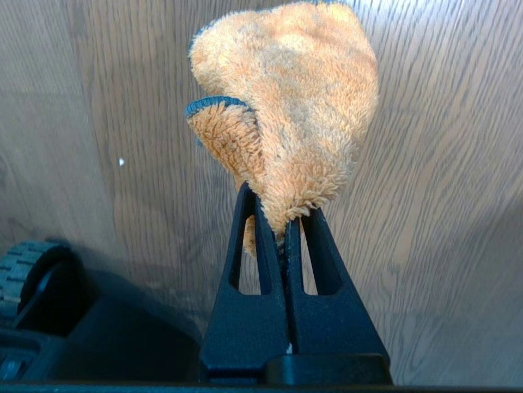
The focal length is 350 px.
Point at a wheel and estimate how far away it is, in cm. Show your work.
Pixel: (18, 272)
Endpoints: (2, 257), (35, 292)
Size in pixels = sqrt((35 - 2)^2 + (292 - 257)^2) = 48 px
Real size ≈ 6.4 cm
Depth = focal length * real size / size in pixels = 350 * 6.4 / 48 = 46.7 cm
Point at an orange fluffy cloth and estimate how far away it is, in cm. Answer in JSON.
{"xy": [284, 67], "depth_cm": 16.5}
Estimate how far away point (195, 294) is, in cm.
55.7
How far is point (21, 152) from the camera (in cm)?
45.6
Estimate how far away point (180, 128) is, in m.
0.412
